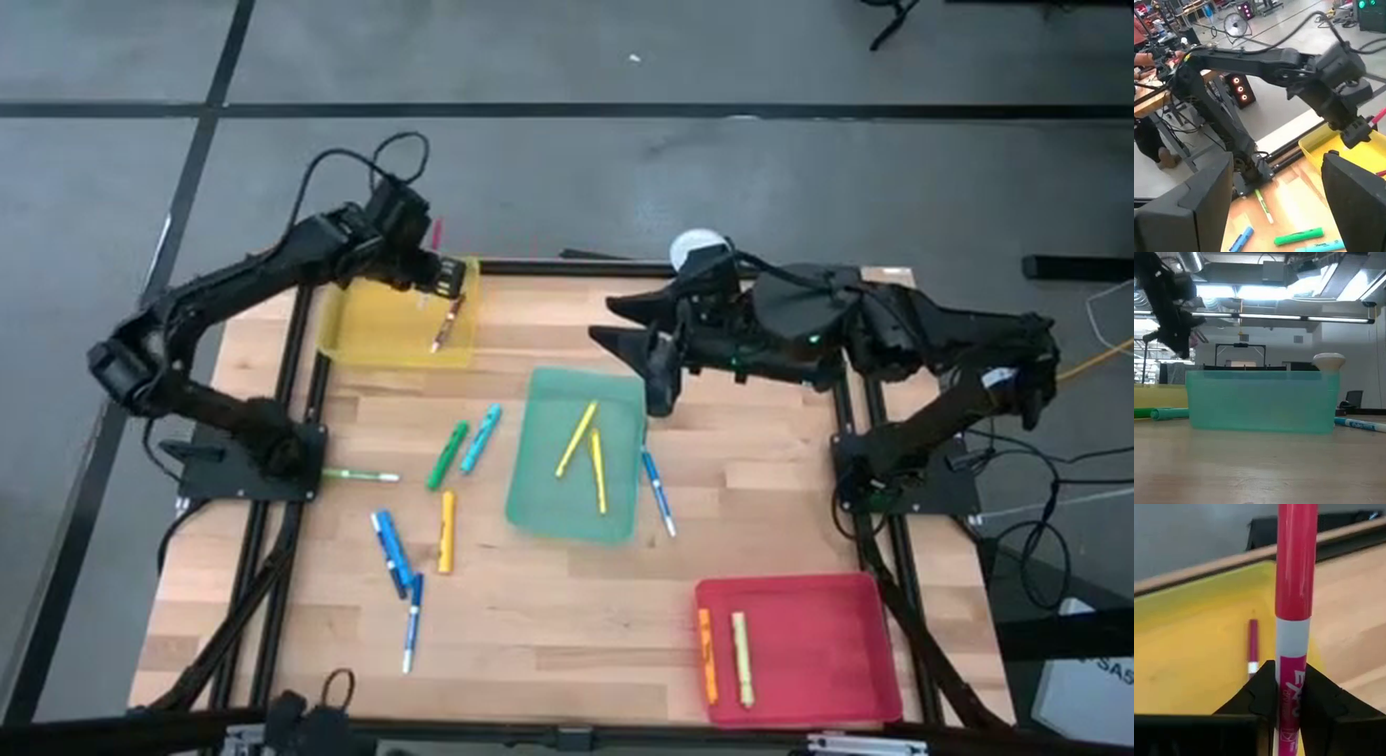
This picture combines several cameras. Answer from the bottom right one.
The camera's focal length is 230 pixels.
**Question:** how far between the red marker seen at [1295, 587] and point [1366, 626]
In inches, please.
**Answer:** ~9.6 in.

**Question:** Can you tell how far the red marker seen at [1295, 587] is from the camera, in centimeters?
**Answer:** ~6.8 cm.

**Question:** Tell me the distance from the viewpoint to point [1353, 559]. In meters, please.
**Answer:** ~0.294 m.

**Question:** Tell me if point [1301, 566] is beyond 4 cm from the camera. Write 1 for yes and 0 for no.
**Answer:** 1

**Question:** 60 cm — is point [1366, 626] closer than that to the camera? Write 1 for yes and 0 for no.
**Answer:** 1

